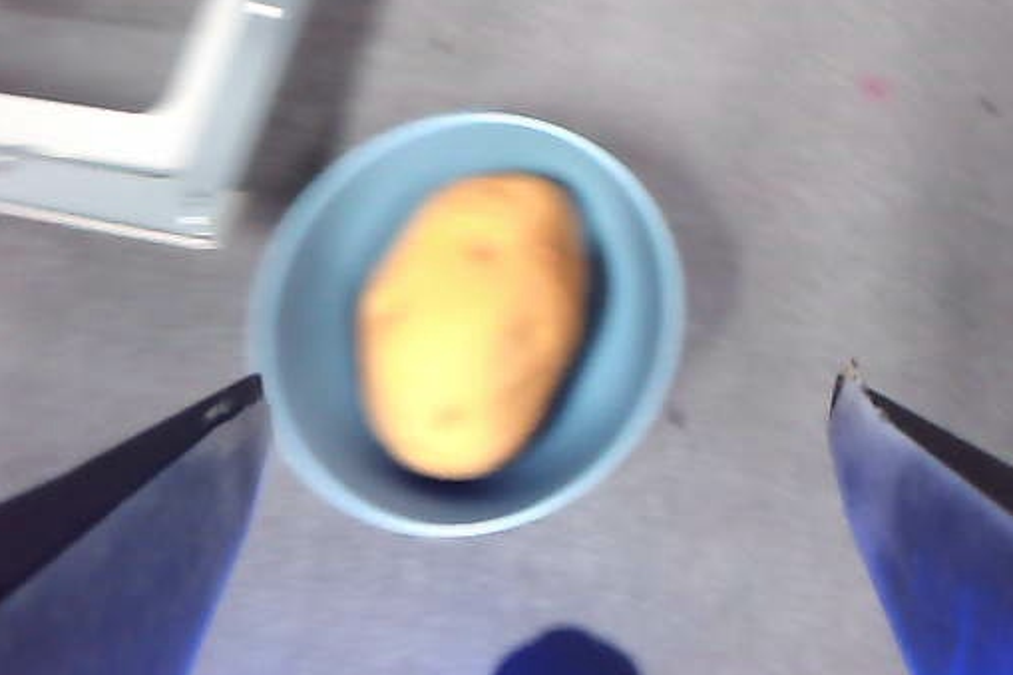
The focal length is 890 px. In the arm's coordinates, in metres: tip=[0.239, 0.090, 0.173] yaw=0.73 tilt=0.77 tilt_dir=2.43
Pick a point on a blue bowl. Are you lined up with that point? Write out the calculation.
Blue bowl: pixel (333, 233)
Going straight down, the gripper lands at: (611, 505)
Gap right in the image ≈ -0.084 m
Gap up in the image ≈ 0.079 m
Image right, in the arm's axes = (cos(yaw), sin(yaw)) = (cos(0.73), sin(0.73)) = (0.745, 0.667)
Image up, in the arm's axes = (-sin(yaw), cos(yaw)) = (-0.667, 0.745)
Move = gap right × image right + gap up × image up = -0.084 × (0.745, 0.667) + 0.079 × (-0.667, 0.745) = (-0.115, 0.003) m
Goal = tip + move = (0.239, 0.090) + (-0.115, 0.003) = (0.124, 0.093) m
Distance to move = √((-0.115)² + 0.003²) = 0.115 m
Lined up (within 0.02 m)? 0.115 ≥ 0.02, so no
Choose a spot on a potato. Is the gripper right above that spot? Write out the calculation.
Potato: pixel (470, 307)
Going straight down, the gripper lands at: (611, 505)
Gap right in the image ≈ -0.035 m
Gap up in the image ≈ 0.049 m
Image right, in the arm's axes = (cos(yaw), sin(yaw)) = (cos(0.73), sin(0.73)) = (0.745, 0.667)
Image up, in the arm's axes = (-sin(yaw), cos(yaw)) = (-0.667, 0.745)
Move = gap right × image right + gap up × image up = -0.035 × (0.745, 0.667) + 0.049 × (-0.667, 0.745) = (-0.059, 0.013) m
Goal = tip + move = (0.239, 0.090) + (-0.059, 0.013) = (0.180, 0.103) m
Distance to move = √((-0.059)² + 0.013²) = 0.060 m
Lined up (within 0.02 m)? 0.060 ≥ 0.02, so no
